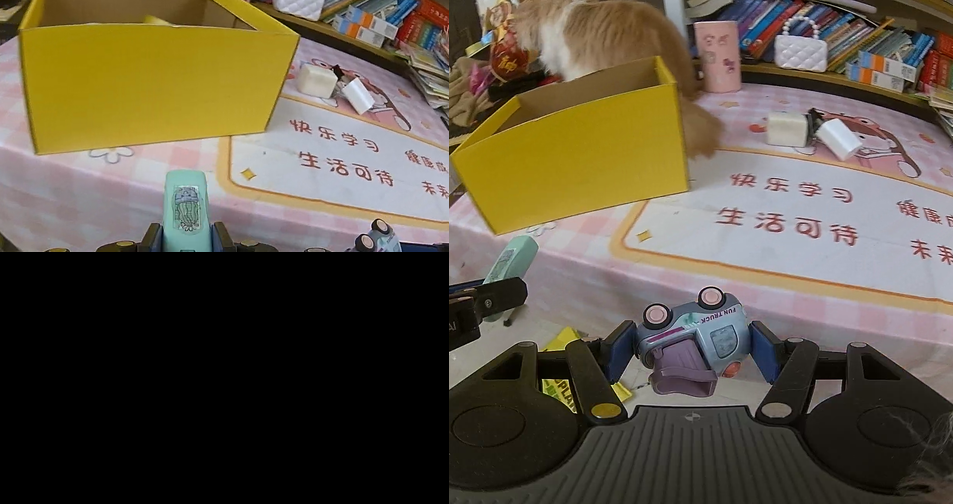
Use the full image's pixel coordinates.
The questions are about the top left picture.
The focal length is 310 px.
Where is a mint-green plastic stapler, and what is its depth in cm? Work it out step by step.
Position in the image: (186, 225)
Opposite edges: (163, 227), (210, 225)
Span in pixels = √((210 − 163)² + (227 − 225)²) = 47 px
Real span ≈ 2.2 cm
Distance = focal length × real span / span in pixels = 310 × 2.2 / 47 = 14.5 cm
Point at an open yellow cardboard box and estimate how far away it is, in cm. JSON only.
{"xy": [147, 85], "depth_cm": 24.3}
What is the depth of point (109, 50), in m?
0.211
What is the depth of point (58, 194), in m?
0.273
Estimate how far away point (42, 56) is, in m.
0.194
